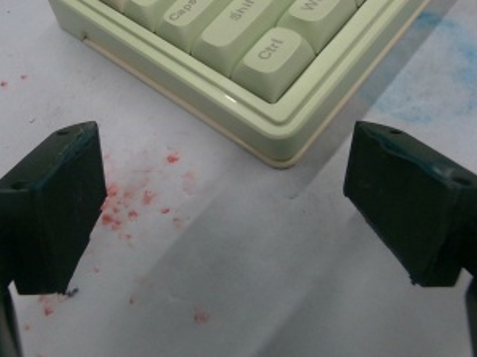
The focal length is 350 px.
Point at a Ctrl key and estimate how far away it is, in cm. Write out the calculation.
Pixel: (278, 58)
Edge pixels: (250, 90), (298, 34)
Size in the image = √((298 − 250)² + (90 − 34)²) = 74 px
Actual size ≈ 2.2 cm
Depth = focal length × actual size / size in the image = 350 × 2.2 / 74 = 10.4 cm
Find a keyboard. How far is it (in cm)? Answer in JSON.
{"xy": [257, 47], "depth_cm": 11.1}
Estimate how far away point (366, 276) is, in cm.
10.3
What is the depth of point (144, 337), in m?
0.111
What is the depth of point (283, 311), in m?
0.104
